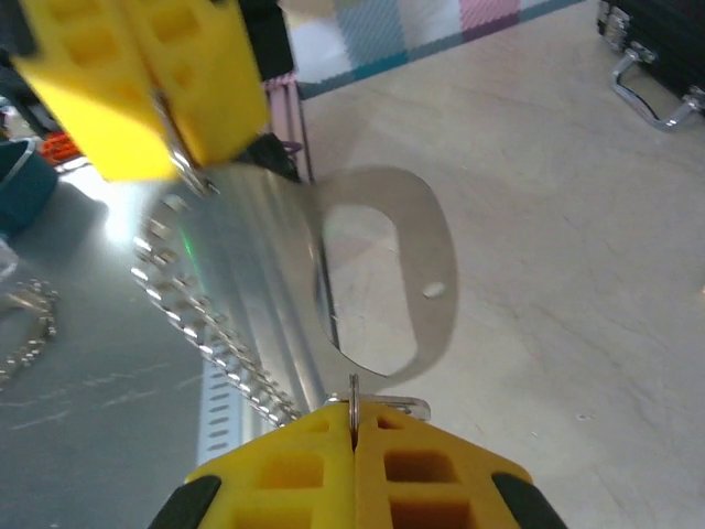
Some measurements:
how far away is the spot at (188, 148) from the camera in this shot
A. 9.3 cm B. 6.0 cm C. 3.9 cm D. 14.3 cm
A.
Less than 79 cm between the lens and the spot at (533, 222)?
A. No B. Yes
B.
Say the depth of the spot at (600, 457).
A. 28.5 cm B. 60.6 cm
A.
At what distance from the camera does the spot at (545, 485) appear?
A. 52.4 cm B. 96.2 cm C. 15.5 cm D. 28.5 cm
D.
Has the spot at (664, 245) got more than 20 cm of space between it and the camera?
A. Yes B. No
A.
